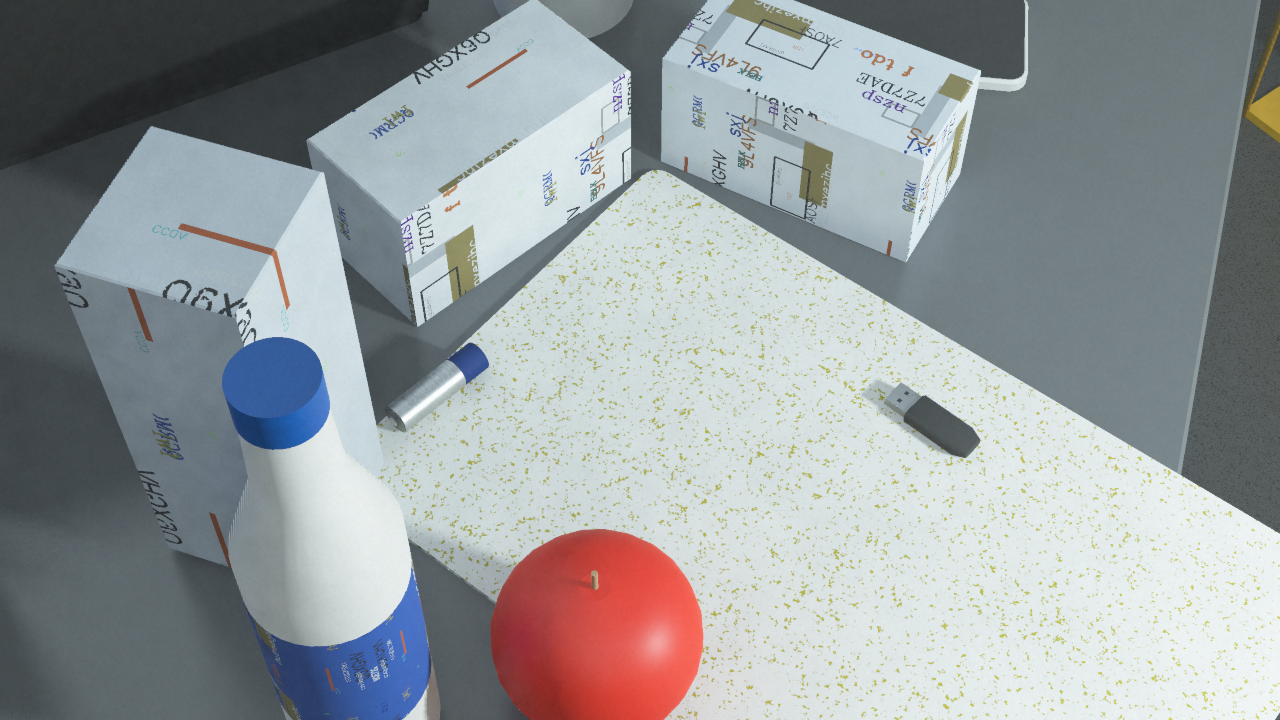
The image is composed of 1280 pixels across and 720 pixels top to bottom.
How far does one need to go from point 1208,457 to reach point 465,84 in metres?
1.129

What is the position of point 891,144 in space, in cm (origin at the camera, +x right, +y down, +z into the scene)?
(11.2, -9.6, 82.4)

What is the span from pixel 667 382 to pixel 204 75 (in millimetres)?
289

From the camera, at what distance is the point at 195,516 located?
0.748m

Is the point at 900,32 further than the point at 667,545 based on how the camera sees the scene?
Yes

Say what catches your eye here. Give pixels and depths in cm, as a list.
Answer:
- bottle [321, 552]: 59.8 cm

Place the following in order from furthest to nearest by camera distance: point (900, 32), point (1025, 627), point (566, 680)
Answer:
point (900, 32) → point (1025, 627) → point (566, 680)

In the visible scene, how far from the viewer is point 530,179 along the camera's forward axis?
0.845 meters

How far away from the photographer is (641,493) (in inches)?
31.42

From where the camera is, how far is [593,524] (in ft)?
2.589

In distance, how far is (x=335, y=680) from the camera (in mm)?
650

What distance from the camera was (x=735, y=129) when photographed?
0.868 meters

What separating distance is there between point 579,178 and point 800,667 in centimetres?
26.3

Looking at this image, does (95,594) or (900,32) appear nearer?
(95,594)

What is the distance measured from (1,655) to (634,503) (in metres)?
0.269

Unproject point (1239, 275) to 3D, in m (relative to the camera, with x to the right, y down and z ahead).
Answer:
(0.614, -0.087, 1.891)

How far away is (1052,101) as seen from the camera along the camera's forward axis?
0.939 metres

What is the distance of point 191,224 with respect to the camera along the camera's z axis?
639mm
